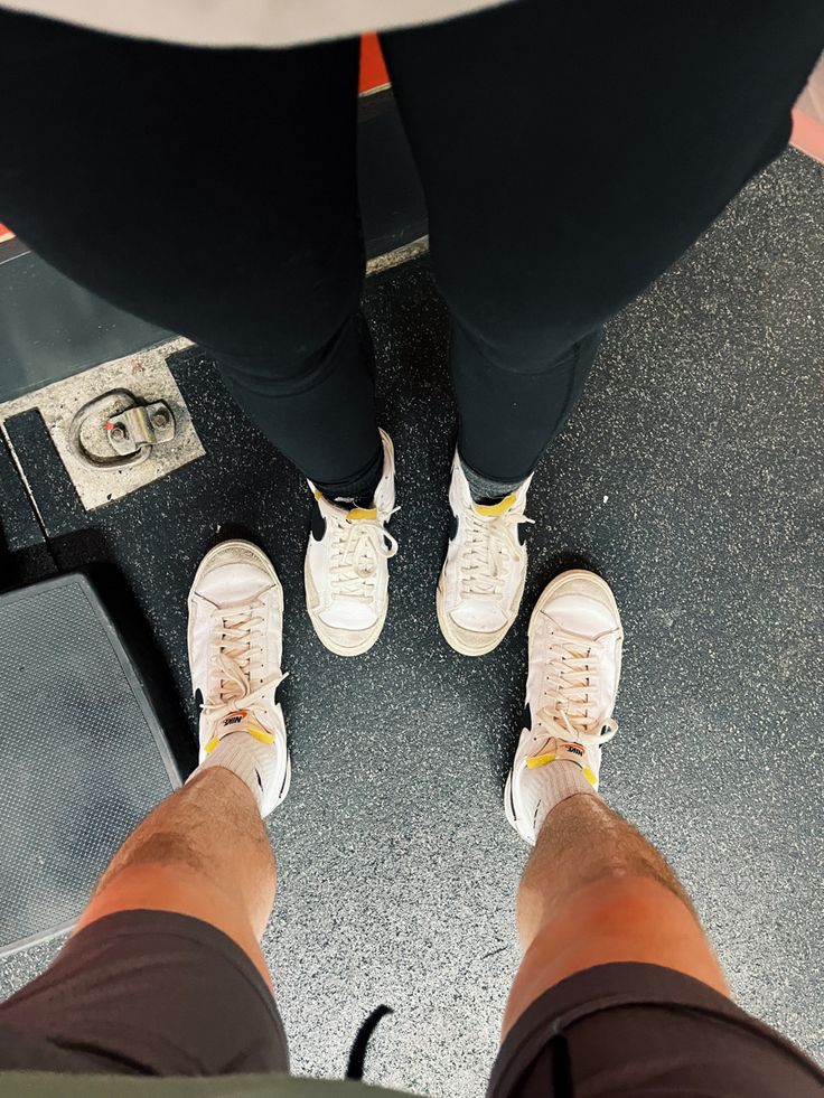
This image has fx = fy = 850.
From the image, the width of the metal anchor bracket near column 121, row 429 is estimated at 3.5 in.
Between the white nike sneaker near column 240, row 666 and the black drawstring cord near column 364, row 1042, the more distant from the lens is the white nike sneaker.
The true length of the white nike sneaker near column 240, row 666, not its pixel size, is 11.8 in.
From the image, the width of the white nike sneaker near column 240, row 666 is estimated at 3.8 in.
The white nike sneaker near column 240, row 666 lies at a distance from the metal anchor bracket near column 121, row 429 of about 12.1 in.
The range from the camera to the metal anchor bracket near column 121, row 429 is 38.3 in.
